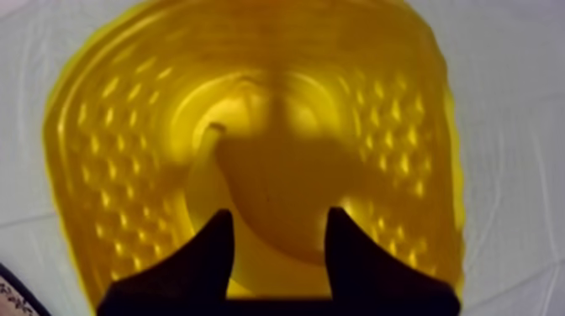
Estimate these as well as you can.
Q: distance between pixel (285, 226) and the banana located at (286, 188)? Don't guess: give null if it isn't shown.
I'd say 1.1 inches.

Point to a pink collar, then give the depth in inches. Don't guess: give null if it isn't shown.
null

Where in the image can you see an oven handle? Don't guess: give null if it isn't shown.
null

